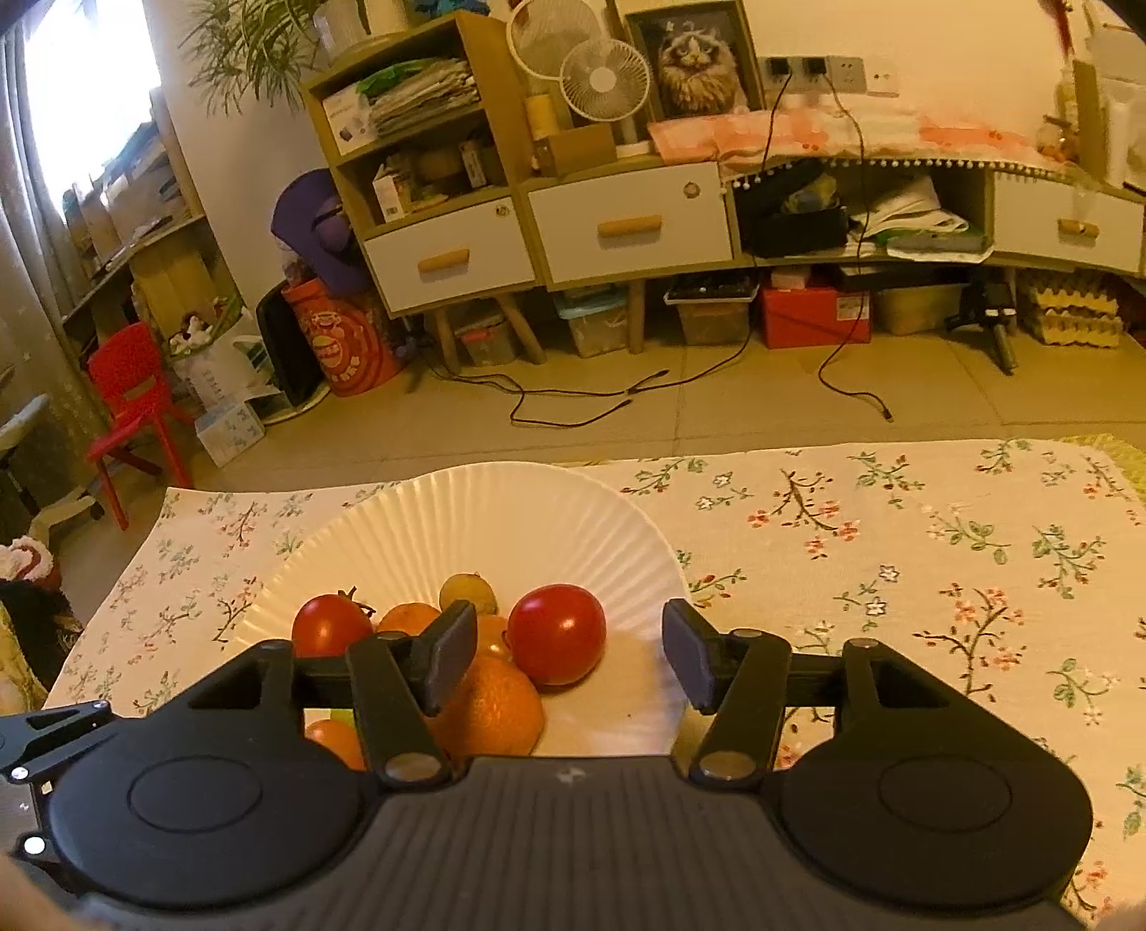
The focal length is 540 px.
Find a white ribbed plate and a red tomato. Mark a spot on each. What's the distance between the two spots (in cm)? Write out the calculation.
White ribbed plate: pixel (527, 525), depth ~ 24.7 cm
Red tomato: pixel (555, 634), depth ~ 17.5 cm
Difference in the image plane ~ 3.5 cm
Depth difference = 24.7 - 17.5 = 7.2 cm
Total distance = sqrt(difference in the image plane**2 + depth difference**2) = sqrt(3.5**2 + 7.2**2) = 8.0 cm
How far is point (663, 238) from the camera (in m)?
0.896
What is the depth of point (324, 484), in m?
1.047
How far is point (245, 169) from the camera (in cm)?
117.2
